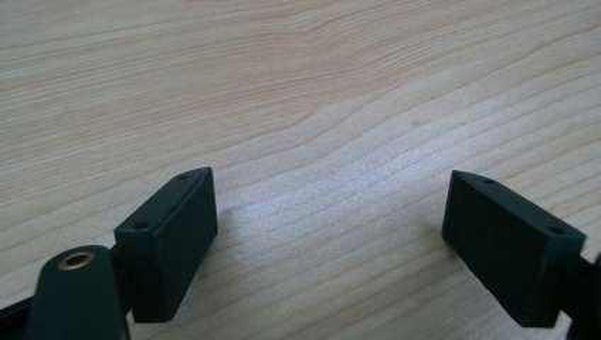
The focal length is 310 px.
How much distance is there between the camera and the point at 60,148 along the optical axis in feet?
0.41

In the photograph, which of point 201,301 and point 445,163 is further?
point 445,163

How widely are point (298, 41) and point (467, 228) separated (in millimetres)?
116

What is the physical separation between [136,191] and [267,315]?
0.221ft

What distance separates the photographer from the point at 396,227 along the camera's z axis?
0.11 m

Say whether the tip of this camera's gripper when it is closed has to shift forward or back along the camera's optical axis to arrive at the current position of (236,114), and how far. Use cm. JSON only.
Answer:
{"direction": "forward", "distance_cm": 2.1}

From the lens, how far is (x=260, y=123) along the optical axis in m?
0.13

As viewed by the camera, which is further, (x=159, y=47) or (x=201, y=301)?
(x=159, y=47)

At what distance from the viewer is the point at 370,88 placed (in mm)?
141

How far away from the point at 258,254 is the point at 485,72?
134mm

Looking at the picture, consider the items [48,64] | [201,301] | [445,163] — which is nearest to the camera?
[201,301]

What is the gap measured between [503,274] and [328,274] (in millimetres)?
52

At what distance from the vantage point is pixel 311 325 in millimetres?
98

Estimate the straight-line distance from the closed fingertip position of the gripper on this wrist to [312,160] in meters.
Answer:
0.02

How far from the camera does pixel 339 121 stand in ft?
0.44

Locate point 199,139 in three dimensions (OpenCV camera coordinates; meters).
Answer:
(-0.042, -0.013, 0.128)

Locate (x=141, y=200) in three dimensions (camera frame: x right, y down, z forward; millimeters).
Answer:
(-60, 11, 115)

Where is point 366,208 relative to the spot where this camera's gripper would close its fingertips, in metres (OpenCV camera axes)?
(0.015, 0.007, 0.002)

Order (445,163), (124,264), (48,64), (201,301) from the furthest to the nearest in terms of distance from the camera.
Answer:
(48,64) > (445,163) > (201,301) > (124,264)

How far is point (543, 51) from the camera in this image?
15.2 cm

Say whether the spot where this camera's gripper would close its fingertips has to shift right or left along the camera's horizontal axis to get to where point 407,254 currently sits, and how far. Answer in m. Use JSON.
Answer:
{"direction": "right", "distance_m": 0.028}

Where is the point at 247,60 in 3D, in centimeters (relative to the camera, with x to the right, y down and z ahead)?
(-2.6, -5.3, 14.8)

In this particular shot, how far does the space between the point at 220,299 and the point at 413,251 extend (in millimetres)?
68

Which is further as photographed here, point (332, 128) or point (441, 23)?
point (441, 23)

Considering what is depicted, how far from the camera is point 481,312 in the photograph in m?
0.10

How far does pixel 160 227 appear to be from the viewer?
6.2 centimetres

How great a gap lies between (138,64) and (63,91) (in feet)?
0.11
